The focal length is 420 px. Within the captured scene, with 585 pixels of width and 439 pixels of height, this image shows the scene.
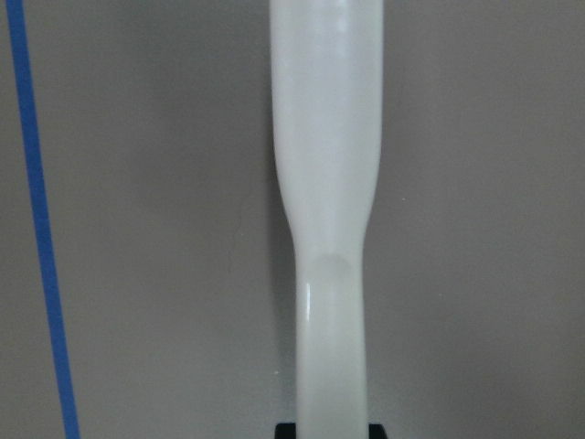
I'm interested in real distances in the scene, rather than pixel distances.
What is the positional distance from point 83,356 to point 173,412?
7.4 centimetres

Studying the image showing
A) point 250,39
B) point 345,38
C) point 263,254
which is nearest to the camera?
point 345,38

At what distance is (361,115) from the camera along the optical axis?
0.158 m

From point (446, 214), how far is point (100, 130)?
0.229 metres

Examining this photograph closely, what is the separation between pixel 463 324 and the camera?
0.292 meters

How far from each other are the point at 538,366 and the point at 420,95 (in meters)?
0.207

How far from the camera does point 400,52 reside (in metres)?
0.261

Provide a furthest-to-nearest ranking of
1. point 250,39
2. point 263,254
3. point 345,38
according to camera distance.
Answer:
point 263,254
point 250,39
point 345,38

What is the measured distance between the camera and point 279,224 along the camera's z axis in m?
0.279

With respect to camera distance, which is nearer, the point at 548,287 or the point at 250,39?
the point at 250,39

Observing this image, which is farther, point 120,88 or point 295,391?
point 295,391

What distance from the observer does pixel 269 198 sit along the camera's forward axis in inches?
10.85

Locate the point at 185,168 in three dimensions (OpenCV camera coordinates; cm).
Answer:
(-7.0, -3.2, 27.2)

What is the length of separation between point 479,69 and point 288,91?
0.165 metres

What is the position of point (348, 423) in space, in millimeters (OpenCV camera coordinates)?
(19, 71, 145)

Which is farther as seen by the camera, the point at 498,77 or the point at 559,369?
the point at 559,369

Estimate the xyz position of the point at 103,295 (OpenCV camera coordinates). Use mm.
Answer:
(-128, 52, 284)

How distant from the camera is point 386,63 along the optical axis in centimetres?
26.2

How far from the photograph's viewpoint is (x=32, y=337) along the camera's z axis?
28.7 cm

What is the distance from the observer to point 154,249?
28.0 centimetres

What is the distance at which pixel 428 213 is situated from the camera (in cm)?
27.9

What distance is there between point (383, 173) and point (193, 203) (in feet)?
0.410

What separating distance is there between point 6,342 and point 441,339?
29.8 centimetres
